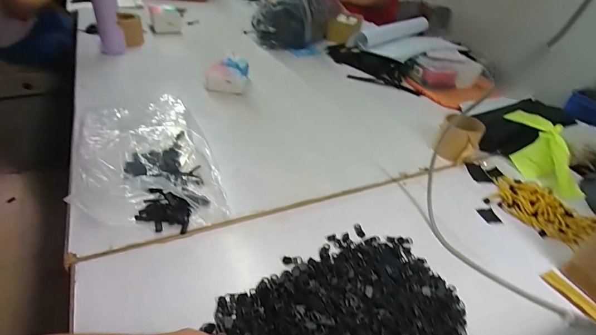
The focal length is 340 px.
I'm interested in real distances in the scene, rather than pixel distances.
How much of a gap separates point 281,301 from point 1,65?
159.9 cm

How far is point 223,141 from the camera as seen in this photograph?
0.71 metres

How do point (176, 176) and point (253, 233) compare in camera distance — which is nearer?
point (253, 233)

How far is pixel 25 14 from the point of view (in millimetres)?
1220

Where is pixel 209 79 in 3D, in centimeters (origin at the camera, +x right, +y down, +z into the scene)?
(-22.2, -21.9, 84.5)

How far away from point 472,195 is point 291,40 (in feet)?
2.62

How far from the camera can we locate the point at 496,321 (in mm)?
449

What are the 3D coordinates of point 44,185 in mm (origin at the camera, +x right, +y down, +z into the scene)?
(-1111, 79, 1482)

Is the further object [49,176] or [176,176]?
[49,176]

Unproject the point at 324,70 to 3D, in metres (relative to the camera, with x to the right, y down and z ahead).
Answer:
(0.085, -0.312, 1.087)

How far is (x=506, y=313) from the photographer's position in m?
0.46

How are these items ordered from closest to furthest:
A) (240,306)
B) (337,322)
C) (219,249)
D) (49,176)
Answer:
(337,322), (240,306), (219,249), (49,176)

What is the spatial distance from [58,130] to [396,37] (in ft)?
4.66

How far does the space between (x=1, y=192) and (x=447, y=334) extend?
5.892ft

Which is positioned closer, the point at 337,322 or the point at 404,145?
the point at 337,322

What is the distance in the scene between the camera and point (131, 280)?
16.81 inches

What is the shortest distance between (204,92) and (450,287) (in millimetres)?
698

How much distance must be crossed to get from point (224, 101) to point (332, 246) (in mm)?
521

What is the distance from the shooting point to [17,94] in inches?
55.70

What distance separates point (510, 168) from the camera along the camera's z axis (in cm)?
73.9

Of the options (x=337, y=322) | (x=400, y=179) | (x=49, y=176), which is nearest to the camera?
(x=337, y=322)

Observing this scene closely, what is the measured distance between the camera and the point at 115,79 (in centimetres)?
101.5

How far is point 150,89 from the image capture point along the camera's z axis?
1.01 meters
